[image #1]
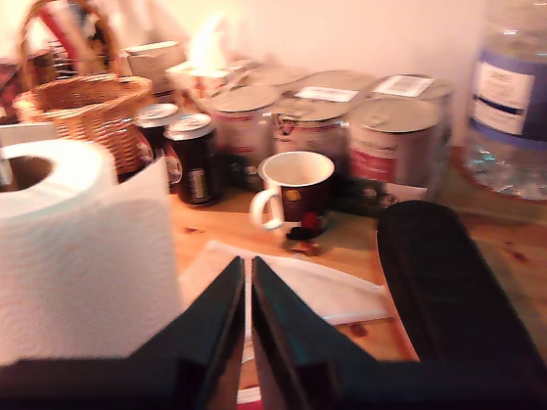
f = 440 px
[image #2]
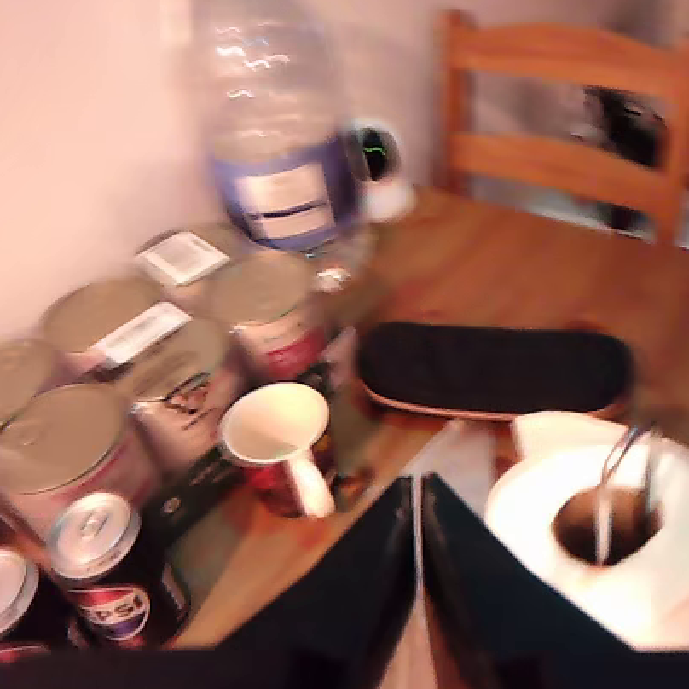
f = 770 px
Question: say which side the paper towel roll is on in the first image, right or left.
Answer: left

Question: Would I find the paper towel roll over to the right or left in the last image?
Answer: right

